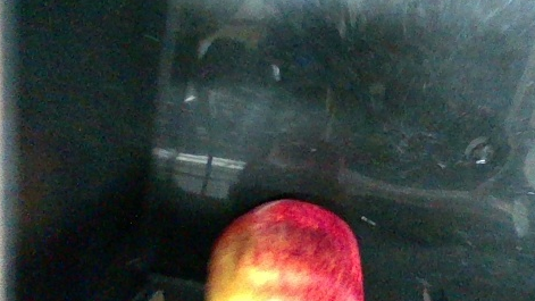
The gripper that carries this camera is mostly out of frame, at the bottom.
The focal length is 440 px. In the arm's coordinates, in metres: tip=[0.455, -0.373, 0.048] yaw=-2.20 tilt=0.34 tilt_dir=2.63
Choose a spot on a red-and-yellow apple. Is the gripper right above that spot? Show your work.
Red-and-yellow apple: at (286, 298)
Spot straight below the gripper: (296, 282)
Offset right in the image ≈ -0.003 m
Offset up in the image ≈ -0.004 m
Image right, in the arm's axes = (cos(yaw), sin(yaw)) = (cos(-2.20), sin(-2.20)) = (-0.589, -0.808)
Image up, in the arm's axes = (-sin(yaw), cos(yaw)) = (0.808, -0.589)
Move = offset right × image right + offset up × image up = -0.003 × (-0.589, -0.808) + (-0.004) × (0.808, -0.589) = (-0.001, 0.005) m
Goal = tip + move = (0.455, -0.373) + (-0.001, 0.005) = (0.454, -0.368) m
Length of the move = √((-0.001)² + 0.005²) = 0.005 m
Lined up (within 0.02 m)? 0.005 < 0.02, so yes
